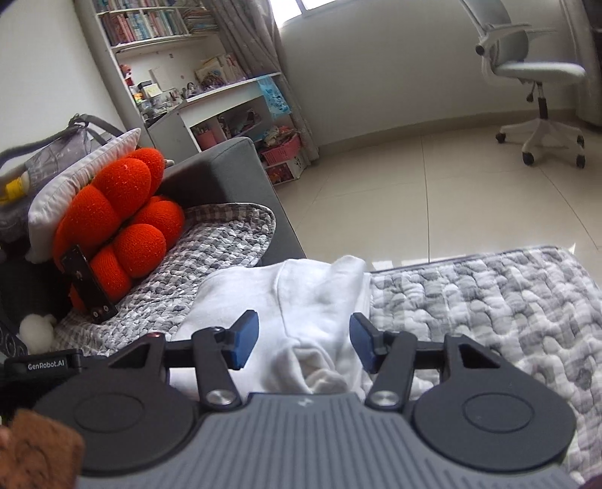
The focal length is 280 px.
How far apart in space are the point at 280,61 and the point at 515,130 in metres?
1.62

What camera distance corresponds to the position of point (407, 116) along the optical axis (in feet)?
5.50

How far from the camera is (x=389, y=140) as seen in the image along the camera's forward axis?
1816 millimetres

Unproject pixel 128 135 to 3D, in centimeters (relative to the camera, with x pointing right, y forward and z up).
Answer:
(-46.5, 59.8, 30.3)

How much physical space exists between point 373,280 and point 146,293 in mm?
414

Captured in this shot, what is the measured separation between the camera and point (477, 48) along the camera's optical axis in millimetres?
836

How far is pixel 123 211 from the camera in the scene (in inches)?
19.52

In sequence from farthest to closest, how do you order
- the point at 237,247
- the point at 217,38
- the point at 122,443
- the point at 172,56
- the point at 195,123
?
the point at 217,38, the point at 172,56, the point at 195,123, the point at 237,247, the point at 122,443

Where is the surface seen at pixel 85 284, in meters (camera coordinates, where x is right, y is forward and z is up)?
(-0.431, 0.430, -0.071)

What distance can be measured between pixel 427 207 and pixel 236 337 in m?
1.10

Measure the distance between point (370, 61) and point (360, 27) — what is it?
254mm

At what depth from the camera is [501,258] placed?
0.21m

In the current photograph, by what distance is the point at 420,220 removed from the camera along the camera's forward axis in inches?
38.77

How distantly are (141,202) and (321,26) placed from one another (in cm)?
174.2

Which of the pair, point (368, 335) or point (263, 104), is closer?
point (368, 335)

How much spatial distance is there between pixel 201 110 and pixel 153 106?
1.029 feet

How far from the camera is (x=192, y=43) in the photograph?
58.36 inches

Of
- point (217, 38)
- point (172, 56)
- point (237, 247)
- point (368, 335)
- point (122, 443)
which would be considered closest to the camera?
point (122, 443)

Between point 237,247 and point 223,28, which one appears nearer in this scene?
point 237,247

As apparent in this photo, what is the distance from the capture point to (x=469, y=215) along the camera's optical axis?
0.89m

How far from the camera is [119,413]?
4.4 cm

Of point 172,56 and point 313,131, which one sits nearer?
point 172,56

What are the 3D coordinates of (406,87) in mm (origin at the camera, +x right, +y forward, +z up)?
(692, 1548, 1080)
